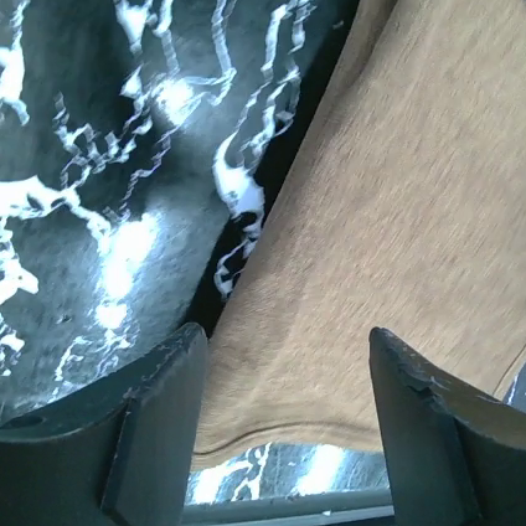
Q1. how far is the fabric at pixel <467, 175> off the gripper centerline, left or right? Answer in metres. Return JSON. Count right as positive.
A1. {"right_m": 0.09}

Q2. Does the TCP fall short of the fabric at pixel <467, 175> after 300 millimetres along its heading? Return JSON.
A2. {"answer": false}

